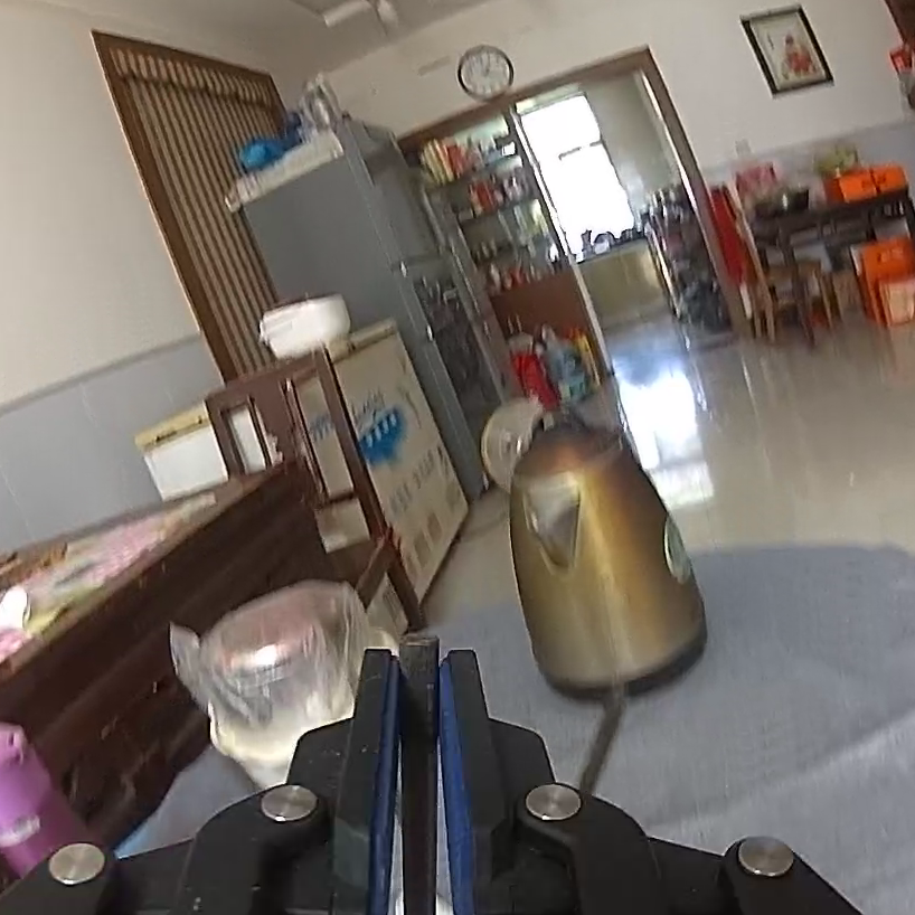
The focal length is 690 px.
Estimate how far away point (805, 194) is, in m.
3.165
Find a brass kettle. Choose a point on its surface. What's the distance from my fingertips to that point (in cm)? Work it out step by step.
Where the fingertips would meet: pixel (415, 676), depth ~ 12.9 cm
Brass kettle: pixel (607, 584), depth ~ 49.9 cm
Ahead = object depth - fingertip depth = 49.9 - 12.9 = 37.0 cm
Right of the fingertips ~ 14.8 cm
Down from the fingertips ~ 3.7 cm
Total distance = sqrt(ahead**2 + right**2 + down**2) = sqrt(37.0**2 + 14.8**2 + 3.7**2) = 40.0 cm
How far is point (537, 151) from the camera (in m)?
4.210
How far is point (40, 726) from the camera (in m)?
0.542
